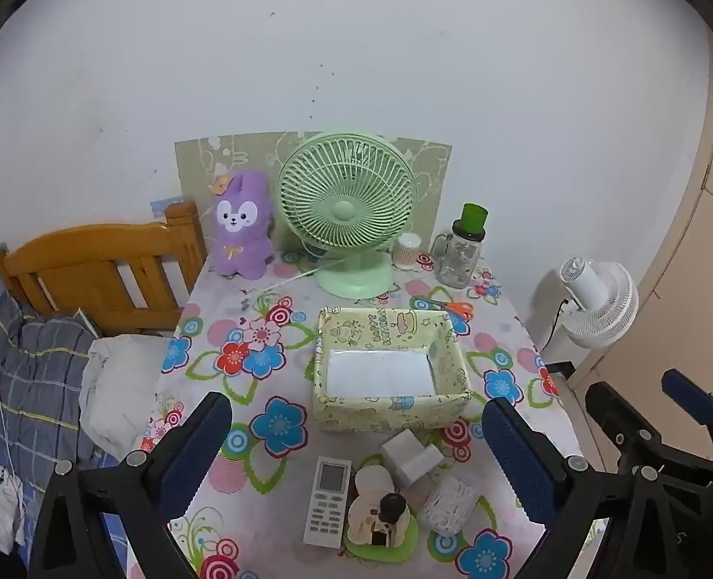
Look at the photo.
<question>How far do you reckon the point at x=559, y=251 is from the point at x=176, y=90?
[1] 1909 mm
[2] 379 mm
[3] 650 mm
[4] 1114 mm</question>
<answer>[4]</answer>
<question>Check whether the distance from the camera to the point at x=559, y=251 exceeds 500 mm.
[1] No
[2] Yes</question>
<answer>[2]</answer>
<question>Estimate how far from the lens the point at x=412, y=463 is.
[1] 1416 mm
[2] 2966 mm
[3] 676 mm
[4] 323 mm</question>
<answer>[4]</answer>
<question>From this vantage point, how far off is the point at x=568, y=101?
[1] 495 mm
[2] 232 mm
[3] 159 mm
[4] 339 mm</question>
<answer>[1]</answer>
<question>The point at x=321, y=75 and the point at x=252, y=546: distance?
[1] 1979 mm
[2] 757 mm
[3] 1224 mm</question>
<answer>[2]</answer>
